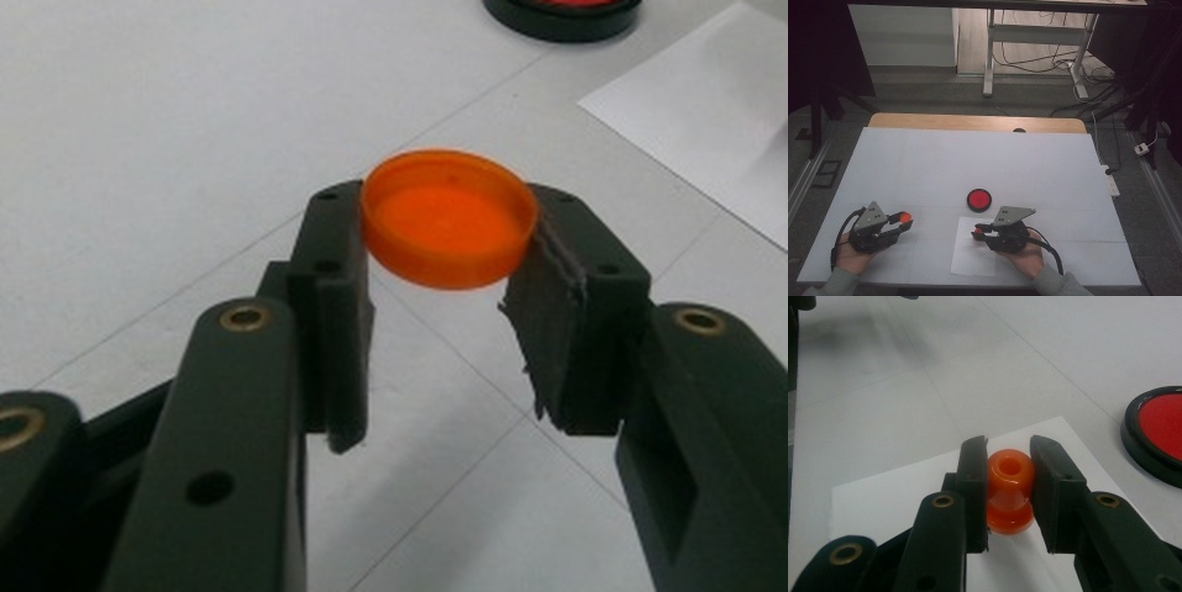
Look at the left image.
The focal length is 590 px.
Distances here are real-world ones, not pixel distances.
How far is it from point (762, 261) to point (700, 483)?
0.14 meters

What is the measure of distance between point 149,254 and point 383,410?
0.09 meters

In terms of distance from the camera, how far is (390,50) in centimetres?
23.3

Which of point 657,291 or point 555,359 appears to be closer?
point 555,359

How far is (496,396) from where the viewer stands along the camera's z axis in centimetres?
15.4

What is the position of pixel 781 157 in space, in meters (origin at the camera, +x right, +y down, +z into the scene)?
(0.137, -0.049, 0.202)

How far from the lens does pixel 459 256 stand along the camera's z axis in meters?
0.10

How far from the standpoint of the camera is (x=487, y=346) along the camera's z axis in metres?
0.16

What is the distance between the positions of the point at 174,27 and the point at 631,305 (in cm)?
22.8

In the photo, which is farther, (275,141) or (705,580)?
(275,141)

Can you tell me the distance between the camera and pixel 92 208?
0.613 ft

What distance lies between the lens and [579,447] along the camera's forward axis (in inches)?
5.78

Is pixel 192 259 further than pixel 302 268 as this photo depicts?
Yes

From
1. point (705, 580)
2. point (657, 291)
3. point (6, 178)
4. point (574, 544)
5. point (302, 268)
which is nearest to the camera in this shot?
point (705, 580)

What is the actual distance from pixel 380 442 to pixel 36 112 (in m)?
0.17

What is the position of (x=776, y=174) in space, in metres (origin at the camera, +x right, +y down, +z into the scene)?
(0.132, -0.042, 0.198)

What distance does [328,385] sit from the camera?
8.7 centimetres

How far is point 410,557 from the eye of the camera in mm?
133

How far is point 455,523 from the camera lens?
137 mm

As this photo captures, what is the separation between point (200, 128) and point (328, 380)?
15.2 cm

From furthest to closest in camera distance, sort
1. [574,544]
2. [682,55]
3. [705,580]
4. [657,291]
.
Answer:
[682,55], [657,291], [574,544], [705,580]

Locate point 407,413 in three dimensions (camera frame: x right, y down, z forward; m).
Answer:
(0.004, 0.030, 0.152)
